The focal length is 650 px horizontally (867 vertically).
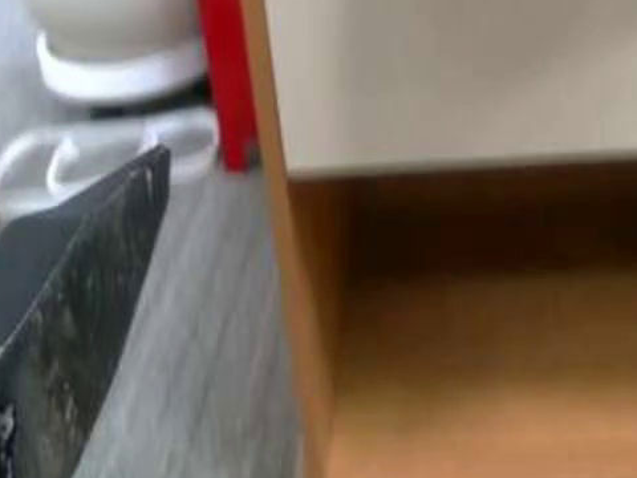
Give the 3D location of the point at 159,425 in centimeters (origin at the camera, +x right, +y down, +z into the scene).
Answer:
(-15.3, 13.5, 66.3)

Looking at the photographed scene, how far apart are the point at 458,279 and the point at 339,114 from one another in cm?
30.5

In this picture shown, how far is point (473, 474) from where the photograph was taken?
487 mm

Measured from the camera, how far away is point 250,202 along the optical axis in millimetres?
906

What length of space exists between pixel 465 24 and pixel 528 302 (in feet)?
1.053

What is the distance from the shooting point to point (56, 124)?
1.155 metres

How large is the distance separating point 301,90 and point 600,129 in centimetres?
16.7

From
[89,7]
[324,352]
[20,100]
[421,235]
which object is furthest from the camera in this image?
[20,100]

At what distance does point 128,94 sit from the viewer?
3.446 ft

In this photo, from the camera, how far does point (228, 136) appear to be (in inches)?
37.36

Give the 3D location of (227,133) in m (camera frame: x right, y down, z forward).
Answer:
(-0.129, -0.116, 0.947)

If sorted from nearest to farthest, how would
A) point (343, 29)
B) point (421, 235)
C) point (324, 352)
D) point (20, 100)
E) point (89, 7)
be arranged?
point (343, 29) → point (324, 352) → point (421, 235) → point (89, 7) → point (20, 100)

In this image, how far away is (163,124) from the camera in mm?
1077

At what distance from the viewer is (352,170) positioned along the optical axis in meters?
0.377

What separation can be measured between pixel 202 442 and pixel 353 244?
206 mm

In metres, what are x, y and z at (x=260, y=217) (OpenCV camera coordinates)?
(-0.075, -0.023, 0.884)

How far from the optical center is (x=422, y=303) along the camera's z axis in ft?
2.003

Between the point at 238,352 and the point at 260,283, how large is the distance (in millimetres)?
91

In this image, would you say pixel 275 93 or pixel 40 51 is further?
pixel 40 51

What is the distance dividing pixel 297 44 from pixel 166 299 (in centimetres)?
49.6

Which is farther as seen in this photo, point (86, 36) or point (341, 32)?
point (86, 36)

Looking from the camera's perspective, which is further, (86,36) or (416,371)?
(86,36)

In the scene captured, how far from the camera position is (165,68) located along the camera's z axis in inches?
41.48
